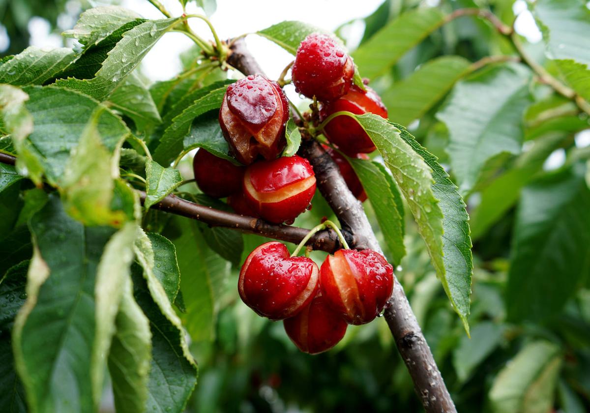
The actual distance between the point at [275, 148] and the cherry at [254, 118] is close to 1.3 cm.
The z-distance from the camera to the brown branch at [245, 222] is 23.9 cm.
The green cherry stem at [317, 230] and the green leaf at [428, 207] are 4.4 cm apart.
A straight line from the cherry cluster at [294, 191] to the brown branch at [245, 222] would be 2.0 cm long.
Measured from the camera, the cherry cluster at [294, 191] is 23.2 cm away.
